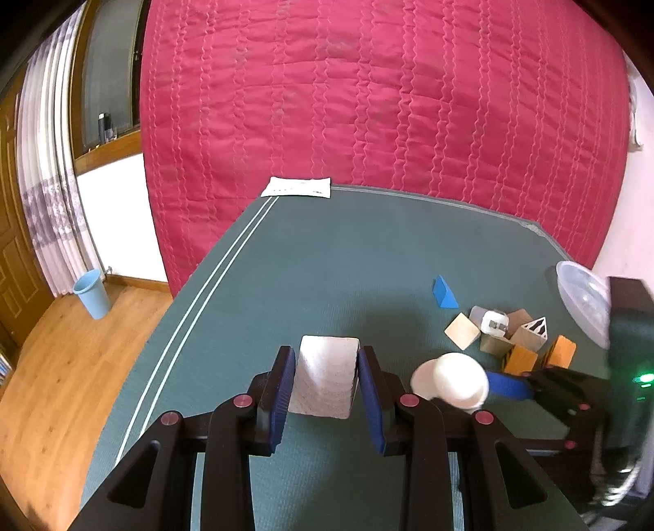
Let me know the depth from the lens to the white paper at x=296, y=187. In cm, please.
53.2
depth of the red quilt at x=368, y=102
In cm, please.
46.0
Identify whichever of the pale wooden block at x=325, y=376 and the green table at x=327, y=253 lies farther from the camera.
green table
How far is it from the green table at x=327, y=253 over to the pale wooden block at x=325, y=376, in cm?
24.5
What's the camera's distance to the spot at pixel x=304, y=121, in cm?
49.7
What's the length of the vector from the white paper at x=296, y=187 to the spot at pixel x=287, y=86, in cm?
26.0
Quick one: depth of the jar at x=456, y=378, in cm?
16.1
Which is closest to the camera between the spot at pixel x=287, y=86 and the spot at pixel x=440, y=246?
spot at pixel x=440, y=246
